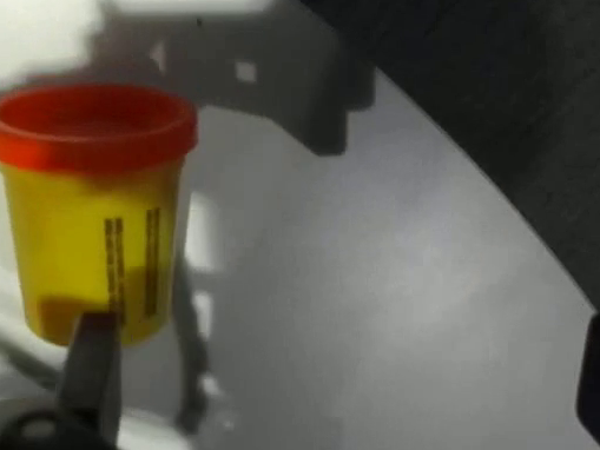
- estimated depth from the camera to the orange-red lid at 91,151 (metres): 0.179
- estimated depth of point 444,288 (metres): 0.255
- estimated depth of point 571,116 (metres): 0.871
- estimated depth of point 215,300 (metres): 0.245
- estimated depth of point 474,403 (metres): 0.268
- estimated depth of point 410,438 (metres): 0.269
